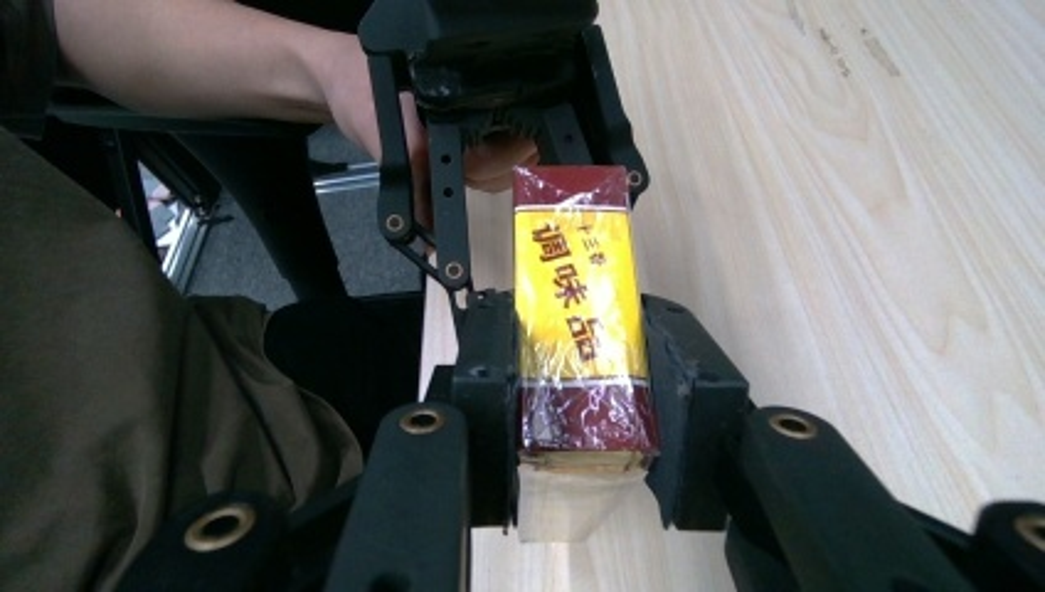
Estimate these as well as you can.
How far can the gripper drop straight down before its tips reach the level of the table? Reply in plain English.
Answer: The tips are 139 millimetres up.
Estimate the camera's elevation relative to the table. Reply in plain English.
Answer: The camera is at 237 millimetres.
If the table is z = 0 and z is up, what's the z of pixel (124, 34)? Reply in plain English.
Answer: Its height is 106 millimetres.
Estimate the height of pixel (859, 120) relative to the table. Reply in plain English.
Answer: It's 0 millimetres up.
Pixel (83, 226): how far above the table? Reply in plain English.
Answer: It's 51 millimetres up.
